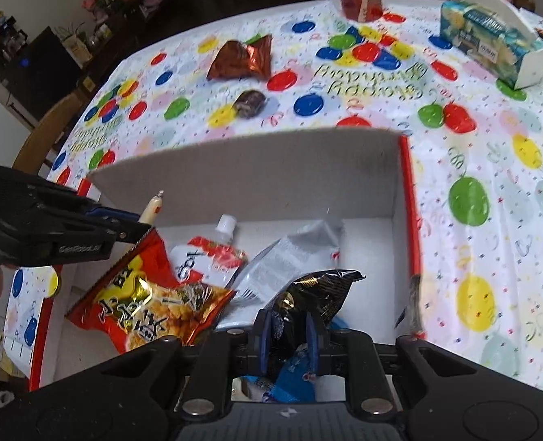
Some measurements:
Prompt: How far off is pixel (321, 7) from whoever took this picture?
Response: ~19 inches

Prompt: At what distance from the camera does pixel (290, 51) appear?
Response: ~17 inches

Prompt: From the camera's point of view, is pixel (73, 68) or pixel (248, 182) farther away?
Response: Pixel (73, 68)

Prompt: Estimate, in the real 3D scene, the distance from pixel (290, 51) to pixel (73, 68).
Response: ~94 inches

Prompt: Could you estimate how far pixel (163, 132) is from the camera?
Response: ~16 inches

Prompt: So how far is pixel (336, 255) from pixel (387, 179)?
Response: ~3 inches

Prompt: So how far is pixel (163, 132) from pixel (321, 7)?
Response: ~15 inches

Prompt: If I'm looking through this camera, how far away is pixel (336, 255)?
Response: ~8 inches

